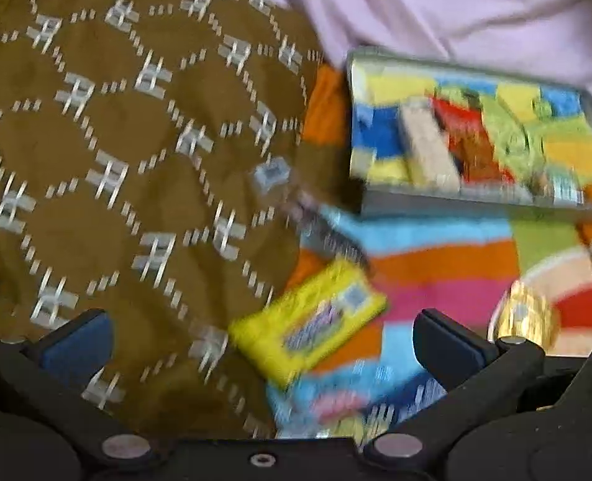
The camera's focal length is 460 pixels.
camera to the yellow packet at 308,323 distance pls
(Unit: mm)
310 mm
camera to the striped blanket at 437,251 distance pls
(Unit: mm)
380 mm
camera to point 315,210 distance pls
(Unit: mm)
370 mm
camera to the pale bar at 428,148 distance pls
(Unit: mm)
408 mm
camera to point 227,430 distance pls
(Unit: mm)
253 mm
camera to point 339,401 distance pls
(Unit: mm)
291 mm
